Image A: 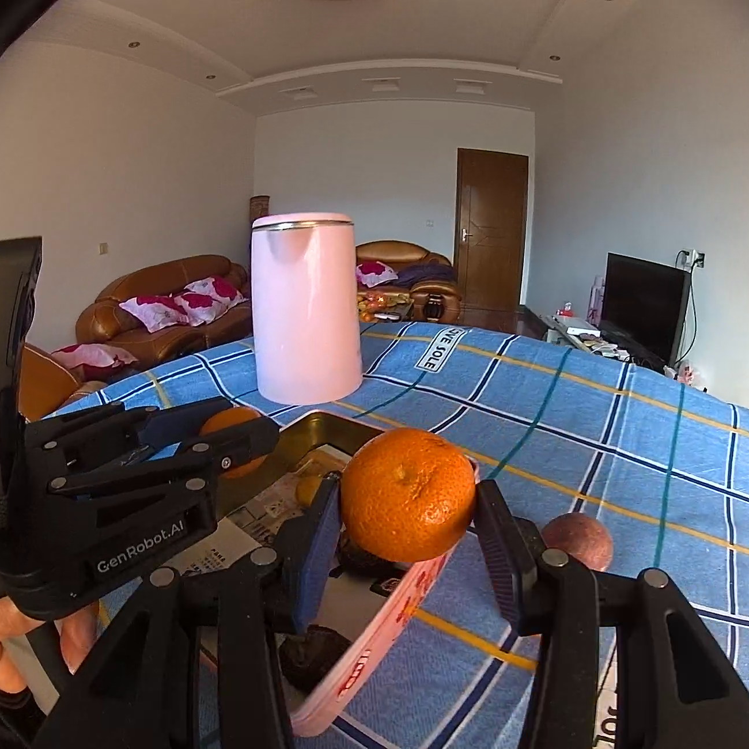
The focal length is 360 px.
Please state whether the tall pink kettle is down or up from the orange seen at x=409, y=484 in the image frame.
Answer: Up.
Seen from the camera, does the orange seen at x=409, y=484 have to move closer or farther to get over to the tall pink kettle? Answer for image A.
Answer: Farther.
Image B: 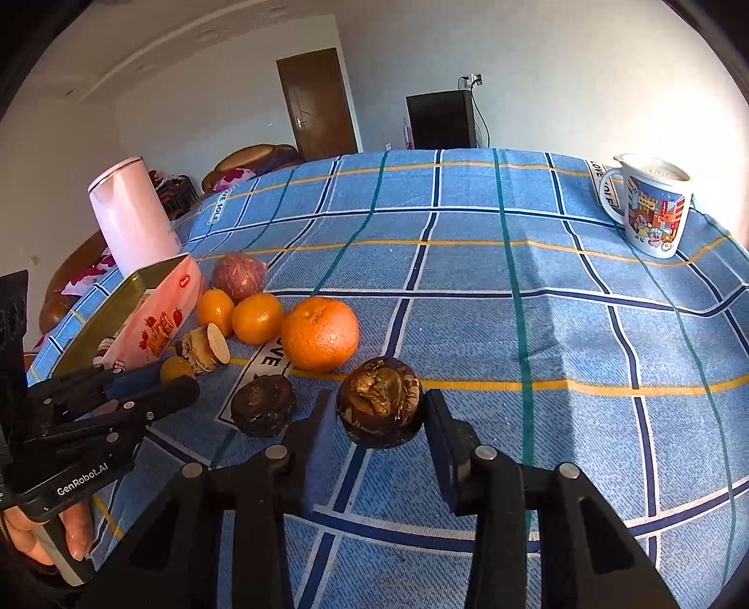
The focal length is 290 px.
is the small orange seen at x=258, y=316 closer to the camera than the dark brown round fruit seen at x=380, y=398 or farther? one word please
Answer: Farther.
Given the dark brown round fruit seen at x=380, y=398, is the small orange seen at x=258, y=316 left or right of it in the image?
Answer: Left.
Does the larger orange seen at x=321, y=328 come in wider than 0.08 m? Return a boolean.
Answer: False
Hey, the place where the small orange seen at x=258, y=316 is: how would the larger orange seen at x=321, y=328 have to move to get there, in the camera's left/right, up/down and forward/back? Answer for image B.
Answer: 0.051 m left; 0.008 m up; 0.032 m forward.
